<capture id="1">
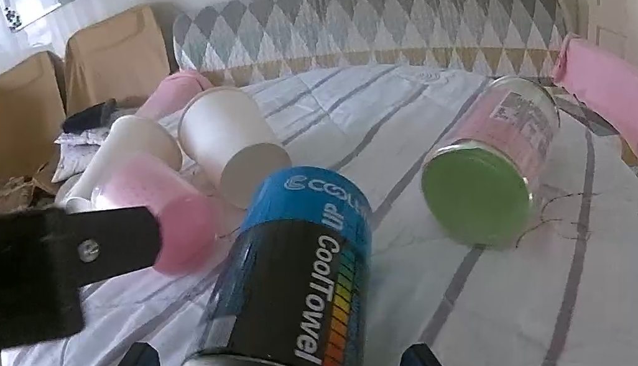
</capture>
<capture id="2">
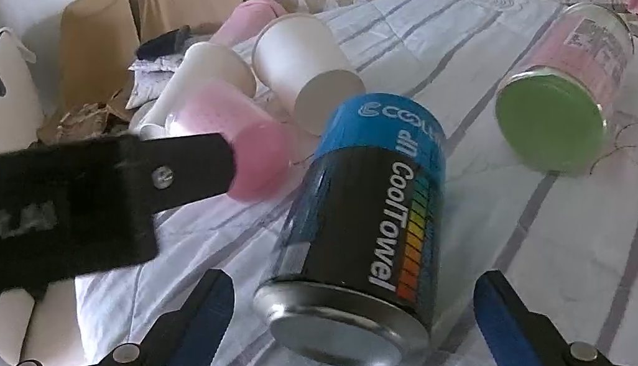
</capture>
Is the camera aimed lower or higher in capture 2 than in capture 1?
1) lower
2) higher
1

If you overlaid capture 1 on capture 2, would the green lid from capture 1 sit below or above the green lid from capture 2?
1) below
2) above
1

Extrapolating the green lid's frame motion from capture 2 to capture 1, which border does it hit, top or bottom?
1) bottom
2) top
1

